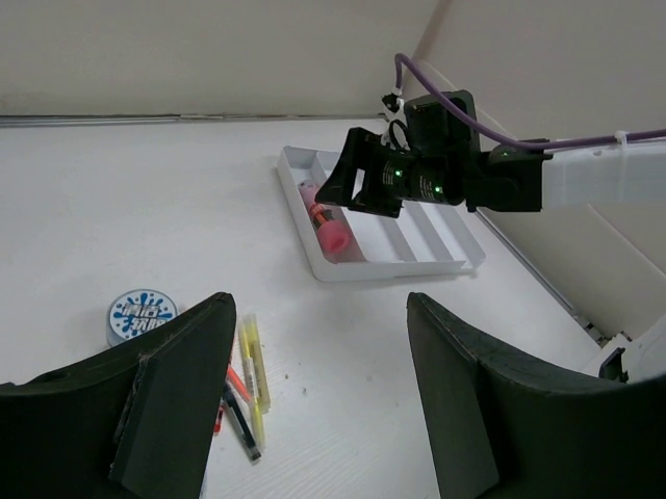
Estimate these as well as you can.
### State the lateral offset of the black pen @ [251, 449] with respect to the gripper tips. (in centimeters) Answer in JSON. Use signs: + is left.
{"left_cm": 7.9}

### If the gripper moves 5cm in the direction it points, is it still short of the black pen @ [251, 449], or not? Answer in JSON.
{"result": false}

